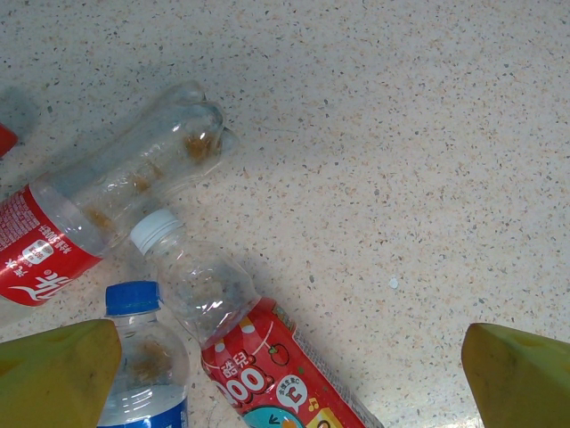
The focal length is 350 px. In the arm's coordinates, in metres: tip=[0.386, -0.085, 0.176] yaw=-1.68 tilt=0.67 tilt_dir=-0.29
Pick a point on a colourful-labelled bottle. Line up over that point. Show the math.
Colourful-labelled bottle: pixel (268, 358)
Where the gripper would land: (264, 306)
Gap right in the image: about 0.002 m
Gap up in the image: about -0.027 m
Image right, in the arm's axes = (cos(yaw), sin(yaw)) = (cos(-1.68), sin(-1.68)) = (-0.109, -0.994)
Image up, in the arm's axes = (-sin(yaw), cos(yaw)) = (0.994, -0.109)
Move = gap right * image right + gap up * image up = 0.002 * (-0.109, -0.994) + (-0.027) * (0.994, -0.109) = (-0.027, 0.001) m
New position = tip + move = (0.386, -0.085) + (-0.027, 0.001) = (0.359, -0.084) m
Length of the move = sqrt((-0.027)^2 + 0.001^2) = 0.027 m
Already lined up (within 0.02 m)? 0.027 >= 0.02, so no
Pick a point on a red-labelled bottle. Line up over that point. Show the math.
Red-labelled bottle: pixel (117, 205)
Where the gripper would land: (264, 306)
Gap right in the image: about -0.090 m
Gap up in the image: about 0.060 m
Image right, in the arm's axes = (cos(yaw), sin(yaw)) = (cos(-1.68), sin(-1.68)) = (-0.109, -0.994)
Image up, in the arm's axes = (-sin(yaw), cos(yaw)) = (0.994, -0.109)
Move = gap right * image right + gap up * image up = -0.090 * (-0.109, -0.994) + 0.060 * (0.994, -0.109) = (0.069, 0.083) m
New position = tip + move = (0.386, -0.085) + (0.069, 0.083) = (0.455, -0.002) m
Length of the move = sqrt(0.069^2 + 0.083^2) = 0.108 m
Already lined up (within 0.02 m)? 0.108 >= 0.02, so no
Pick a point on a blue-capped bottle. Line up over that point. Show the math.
Blue-capped bottle: pixel (143, 358)
Where the gripper would land: (264, 306)
Gap right in the image: about -0.069 m
Gap up in the image: about -0.030 m
Image right, in the arm's axes = (cos(yaw), sin(yaw)) = (cos(-1.68), sin(-1.68)) = (-0.109, -0.994)
Image up, in the arm's axes = (-sin(yaw), cos(yaw)) = (0.994, -0.109)
Move = gap right * image right + gap up * image up = -0.069 * (-0.109, -0.994) + (-0.030) * (0.994, -0.109) = (-0.022, 0.072) m
New position = tip + move = (0.386, -0.085) + (-0.022, 0.072) = (0.364, -0.013) m
Length of the move = sqrt((-0.022)^2 + 0.072^2) = 0.075 m
Already lined up (within 0.02 m)? 0.075 >= 0.02, so no
